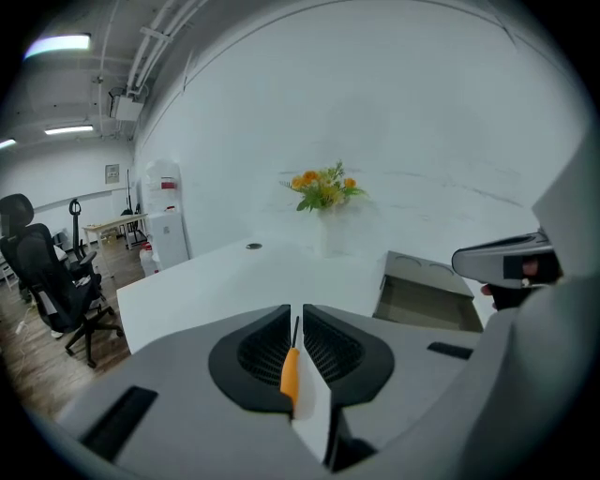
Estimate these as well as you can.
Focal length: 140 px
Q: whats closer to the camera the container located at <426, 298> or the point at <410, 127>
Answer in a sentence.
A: Of the point at <410, 127> and the container located at <426, 298>, the one nearer the lens is the container located at <426, 298>.
